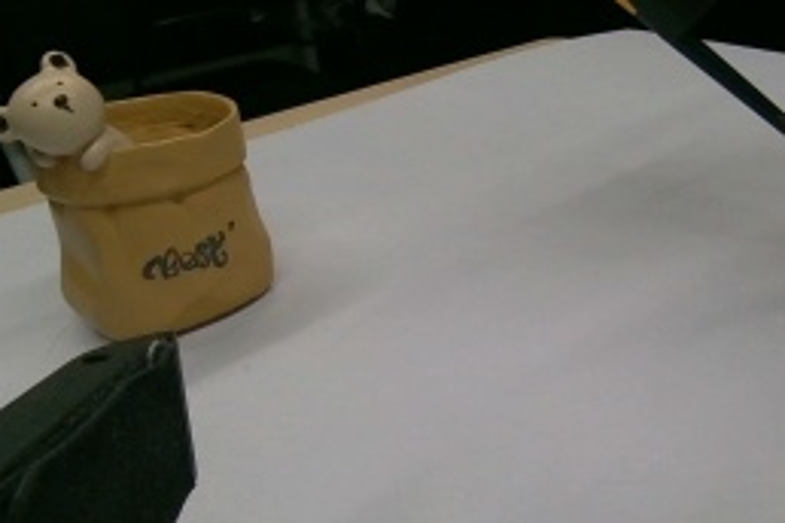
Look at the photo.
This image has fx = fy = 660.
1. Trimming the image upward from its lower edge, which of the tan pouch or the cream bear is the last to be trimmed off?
the cream bear
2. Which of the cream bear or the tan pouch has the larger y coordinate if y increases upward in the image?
the cream bear
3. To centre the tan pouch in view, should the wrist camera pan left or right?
left
